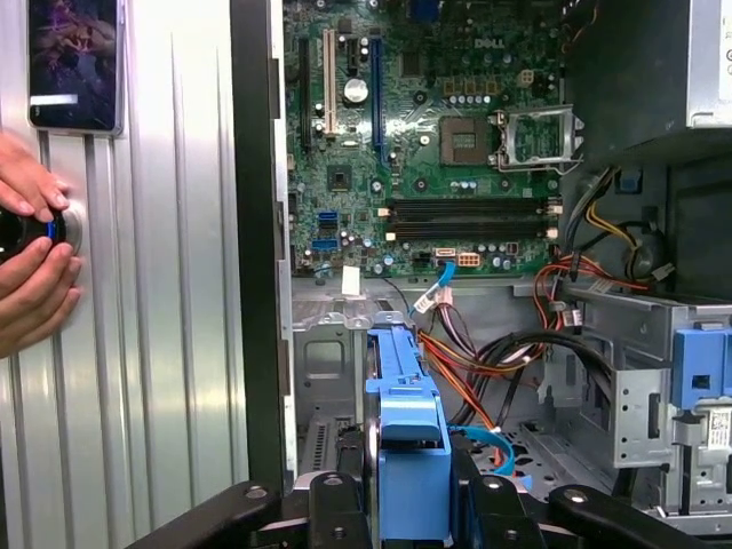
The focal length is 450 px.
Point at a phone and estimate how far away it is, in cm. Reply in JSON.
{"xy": [74, 62], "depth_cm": 38.4}
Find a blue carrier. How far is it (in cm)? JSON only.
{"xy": [407, 428], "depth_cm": 12.9}
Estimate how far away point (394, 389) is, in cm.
14.9
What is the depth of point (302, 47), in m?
0.382
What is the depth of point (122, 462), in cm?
42.3
